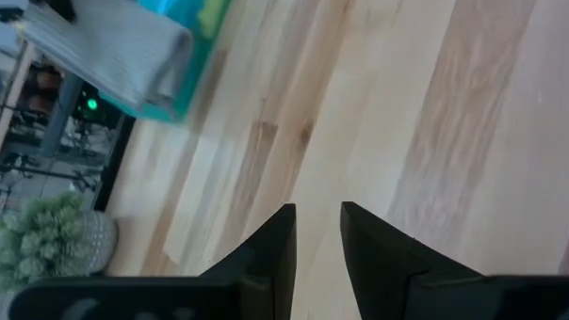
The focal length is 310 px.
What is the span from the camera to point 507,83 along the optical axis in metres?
0.177

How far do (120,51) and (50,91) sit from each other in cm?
294.8

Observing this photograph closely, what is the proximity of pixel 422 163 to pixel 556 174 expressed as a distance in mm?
67

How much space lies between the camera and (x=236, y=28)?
394 millimetres

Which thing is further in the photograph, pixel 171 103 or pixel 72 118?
pixel 72 118

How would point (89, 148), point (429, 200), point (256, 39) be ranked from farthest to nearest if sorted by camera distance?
point (89, 148), point (256, 39), point (429, 200)

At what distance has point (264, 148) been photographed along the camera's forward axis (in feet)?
1.000

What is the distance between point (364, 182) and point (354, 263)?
14.2 centimetres

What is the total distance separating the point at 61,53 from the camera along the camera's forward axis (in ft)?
1.134

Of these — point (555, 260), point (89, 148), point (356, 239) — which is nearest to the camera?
point (356, 239)

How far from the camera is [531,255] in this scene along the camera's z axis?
152 mm

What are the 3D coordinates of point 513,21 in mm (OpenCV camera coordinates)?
(140, -85, 183)

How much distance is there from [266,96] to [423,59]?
0.524 ft

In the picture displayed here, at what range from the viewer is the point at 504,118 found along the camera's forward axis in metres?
0.174

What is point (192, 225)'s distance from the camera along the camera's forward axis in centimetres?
35.5

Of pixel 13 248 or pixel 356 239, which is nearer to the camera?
pixel 356 239

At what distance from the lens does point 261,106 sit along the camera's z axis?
1.062 feet

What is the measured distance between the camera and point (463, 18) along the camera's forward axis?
0.667 feet

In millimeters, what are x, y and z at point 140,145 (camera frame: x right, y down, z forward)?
(-238, -24, 508)

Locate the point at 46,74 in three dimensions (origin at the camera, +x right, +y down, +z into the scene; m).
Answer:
(-2.002, -0.718, 2.572)

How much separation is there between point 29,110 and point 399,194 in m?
3.274

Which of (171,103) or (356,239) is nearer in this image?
(356,239)

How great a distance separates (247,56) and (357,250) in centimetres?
32.3
